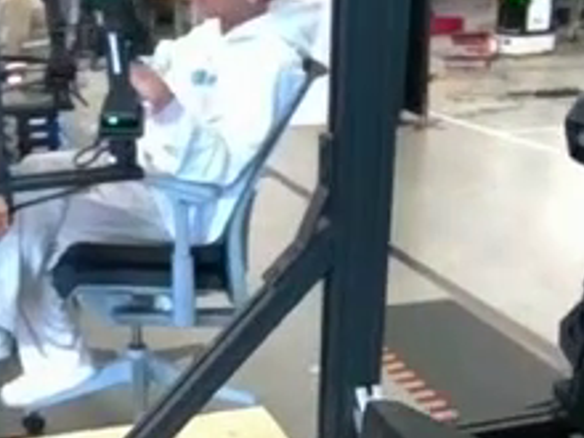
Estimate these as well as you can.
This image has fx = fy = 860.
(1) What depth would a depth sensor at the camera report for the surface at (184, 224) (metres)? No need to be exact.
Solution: 2.2
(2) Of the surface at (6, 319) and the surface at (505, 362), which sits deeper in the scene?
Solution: surface at (505, 362)
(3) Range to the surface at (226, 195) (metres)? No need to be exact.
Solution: 2.3
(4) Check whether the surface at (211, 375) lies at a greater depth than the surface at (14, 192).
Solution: No
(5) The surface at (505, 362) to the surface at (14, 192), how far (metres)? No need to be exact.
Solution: 1.9
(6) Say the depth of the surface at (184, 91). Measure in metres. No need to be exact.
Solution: 2.3
